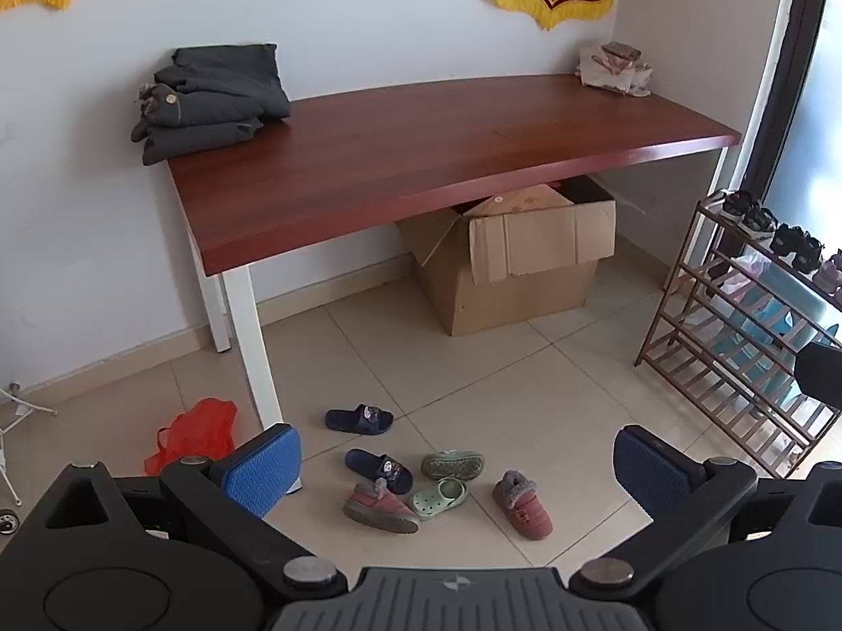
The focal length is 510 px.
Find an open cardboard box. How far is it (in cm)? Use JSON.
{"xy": [515, 264], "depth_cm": 163.2}
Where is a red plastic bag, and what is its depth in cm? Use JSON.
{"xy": [196, 432], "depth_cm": 125.0}
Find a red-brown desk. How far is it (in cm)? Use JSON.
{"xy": [448, 163], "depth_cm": 106.2}
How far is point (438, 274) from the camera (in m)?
1.824
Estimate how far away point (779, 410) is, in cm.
129.8
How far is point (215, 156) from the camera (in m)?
1.029
